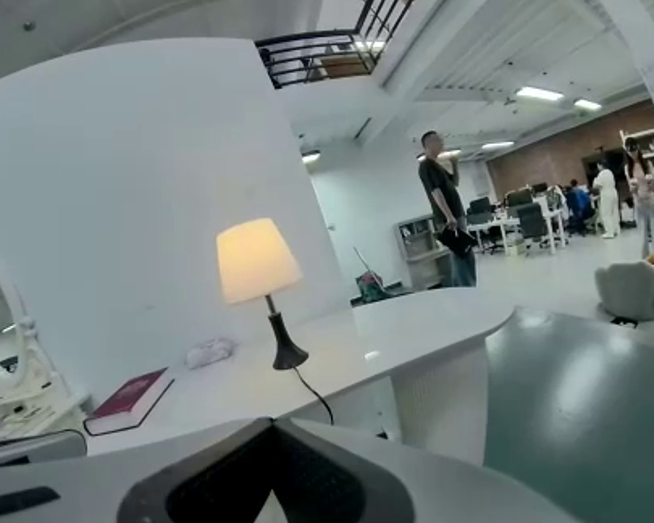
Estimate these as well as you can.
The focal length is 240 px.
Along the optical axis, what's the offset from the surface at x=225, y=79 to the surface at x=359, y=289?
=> About 3.02 m.
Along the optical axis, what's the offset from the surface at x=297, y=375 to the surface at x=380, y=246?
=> About 3.51 m.
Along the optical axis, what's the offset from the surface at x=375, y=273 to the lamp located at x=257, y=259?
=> About -3.42 m.
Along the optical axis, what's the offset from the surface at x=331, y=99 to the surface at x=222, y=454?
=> About -2.58 m.
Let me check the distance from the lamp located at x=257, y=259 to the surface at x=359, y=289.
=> About 3.49 m.
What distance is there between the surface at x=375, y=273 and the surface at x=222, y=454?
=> About 3.95 m.
